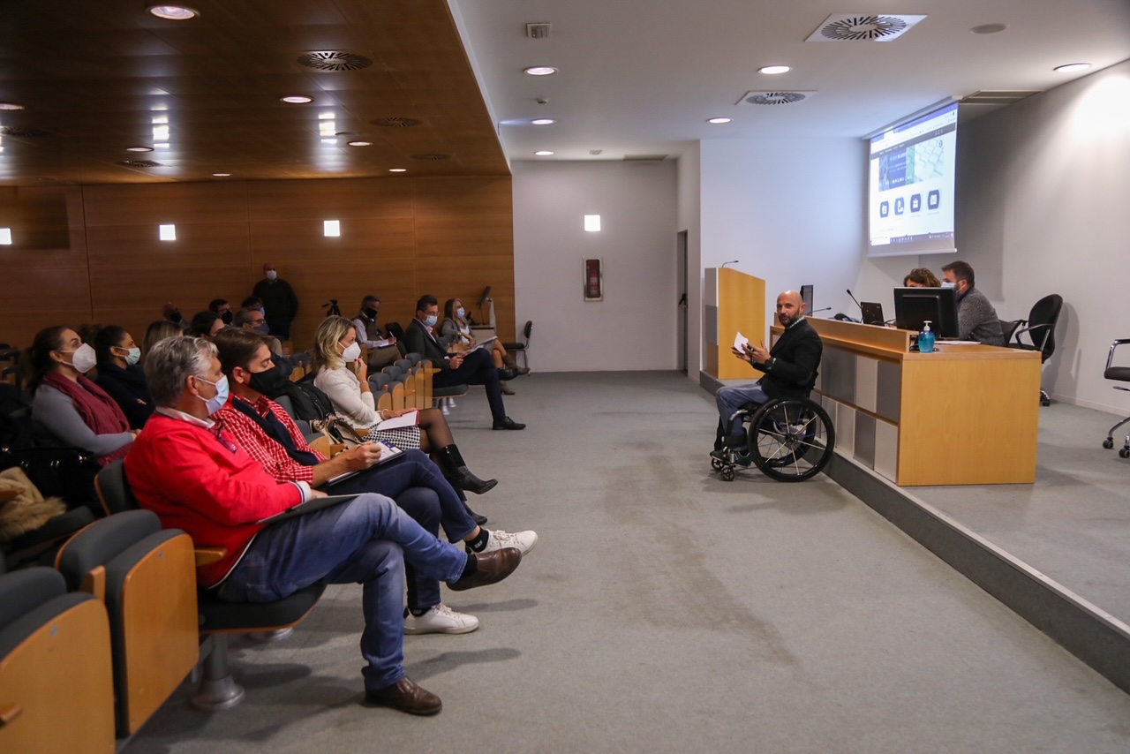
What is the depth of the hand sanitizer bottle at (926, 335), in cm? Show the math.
Endpoints: (928, 321), (925, 353)
True size: about 18.4 cm
Apparent size = sqrt((928 - 925)^2 + (353 - 321)^2) = 32 px
Focal length: about 840 px
Depth = focal length * true size / apparent size = 840 * 18.4 / 32 = 483.0 cm
